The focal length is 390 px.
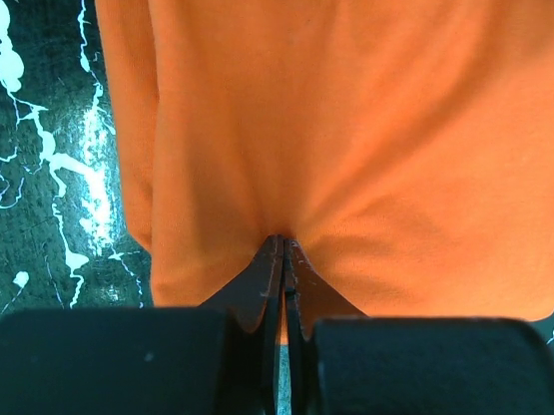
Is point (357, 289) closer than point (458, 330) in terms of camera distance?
No

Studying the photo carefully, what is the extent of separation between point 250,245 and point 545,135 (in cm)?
12.2

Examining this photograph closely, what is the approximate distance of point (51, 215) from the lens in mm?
144

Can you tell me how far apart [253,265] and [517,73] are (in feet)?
0.386

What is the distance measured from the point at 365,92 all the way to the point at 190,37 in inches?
2.45

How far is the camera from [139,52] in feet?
0.409

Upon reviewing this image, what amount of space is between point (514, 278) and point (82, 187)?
0.592 feet

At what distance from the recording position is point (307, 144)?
14.1 centimetres

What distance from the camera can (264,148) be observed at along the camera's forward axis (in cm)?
13.9

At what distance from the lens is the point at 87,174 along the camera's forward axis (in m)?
0.141

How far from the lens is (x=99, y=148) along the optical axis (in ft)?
0.456

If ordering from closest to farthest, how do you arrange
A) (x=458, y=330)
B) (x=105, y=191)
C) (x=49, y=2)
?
(x=458, y=330) → (x=49, y=2) → (x=105, y=191)

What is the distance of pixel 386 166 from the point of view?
0.476ft

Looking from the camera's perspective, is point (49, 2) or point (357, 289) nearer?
point (49, 2)

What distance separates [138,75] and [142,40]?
0.011 m

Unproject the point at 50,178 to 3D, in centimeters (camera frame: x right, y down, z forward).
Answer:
(-8.0, -1.0, 13.9)

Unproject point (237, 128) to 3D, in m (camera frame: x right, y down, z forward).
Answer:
(-0.014, -0.028, 0.135)

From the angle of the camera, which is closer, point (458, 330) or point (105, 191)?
point (458, 330)

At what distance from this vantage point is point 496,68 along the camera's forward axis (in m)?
0.136

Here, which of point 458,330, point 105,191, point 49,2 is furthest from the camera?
point 105,191

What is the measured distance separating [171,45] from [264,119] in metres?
0.038

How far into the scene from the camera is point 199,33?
0.122 metres

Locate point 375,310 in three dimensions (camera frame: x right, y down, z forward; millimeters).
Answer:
(42, 44, 164)
